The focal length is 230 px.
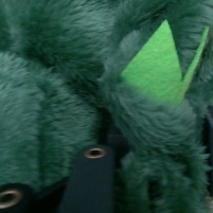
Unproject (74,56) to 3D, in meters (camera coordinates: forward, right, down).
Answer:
(0.086, -0.011, -0.018)

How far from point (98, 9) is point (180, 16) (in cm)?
3.0

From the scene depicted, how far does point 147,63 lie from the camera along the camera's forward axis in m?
0.077

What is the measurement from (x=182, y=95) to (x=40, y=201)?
5.4 cm

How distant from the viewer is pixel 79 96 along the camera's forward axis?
93 millimetres

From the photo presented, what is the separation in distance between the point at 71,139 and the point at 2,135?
0.075 feet

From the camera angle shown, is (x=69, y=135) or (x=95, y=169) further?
(x=69, y=135)

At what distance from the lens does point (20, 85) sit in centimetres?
8.8

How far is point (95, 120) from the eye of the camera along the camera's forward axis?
0.307 ft

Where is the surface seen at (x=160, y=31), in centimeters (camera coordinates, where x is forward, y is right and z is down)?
(7.6, 1.8, -2.5)

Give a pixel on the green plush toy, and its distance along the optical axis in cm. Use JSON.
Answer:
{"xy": [52, 82], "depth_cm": 9.1}

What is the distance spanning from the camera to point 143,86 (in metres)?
0.077

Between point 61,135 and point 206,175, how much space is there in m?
0.054

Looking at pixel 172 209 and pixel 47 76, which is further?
pixel 47 76

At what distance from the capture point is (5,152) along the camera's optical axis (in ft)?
0.269

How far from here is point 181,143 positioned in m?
0.072

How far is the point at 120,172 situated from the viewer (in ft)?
0.249
